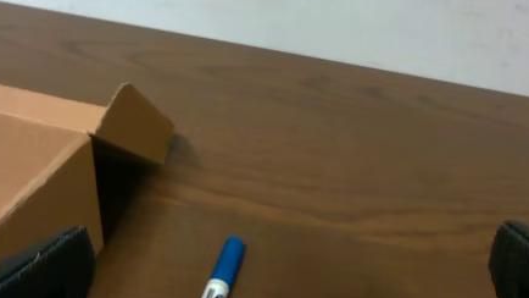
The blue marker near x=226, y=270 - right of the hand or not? no
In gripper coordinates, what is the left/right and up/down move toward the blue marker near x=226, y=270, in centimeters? 3.6 left; 13.8 down
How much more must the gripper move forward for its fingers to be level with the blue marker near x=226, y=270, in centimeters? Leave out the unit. 12.6
